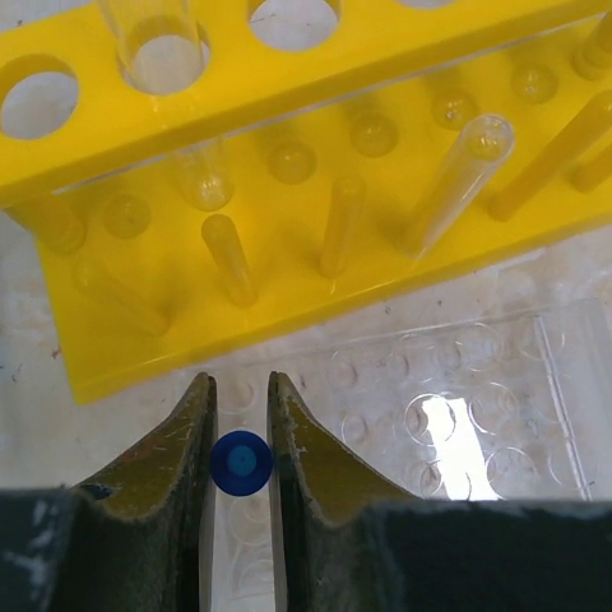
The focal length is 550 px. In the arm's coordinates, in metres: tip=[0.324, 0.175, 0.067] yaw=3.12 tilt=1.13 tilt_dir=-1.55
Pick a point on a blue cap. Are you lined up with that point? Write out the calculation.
Blue cap: pixel (240, 458)
Spot straight below the gripper: (261, 402)
Gap right in the picture ≈ 0.001 m
Gap up in the picture ≈ -0.018 m
Picture right, in the arm's axes = (cos(yaw), sin(yaw)) = (cos(3.12), sin(3.12)) = (-1.000, 0.022)
Picture up, in the arm's axes = (-sin(yaw), cos(yaw)) = (-0.022, -1.000)
Move = gap right · picture right + gap up · picture up = 0.001 · (-1.000, 0.022) + (-0.018) · (-0.022, -1.000) = (-0.001, 0.018) m
Target = tip + move = (0.324, 0.175) + (-0.001, 0.018) = (0.323, 0.193) m
Length of the move = √((-0.001)² + 0.018²) = 0.018 m
Lined up (within 0.02 m)? 0.018 < 0.02, so yes
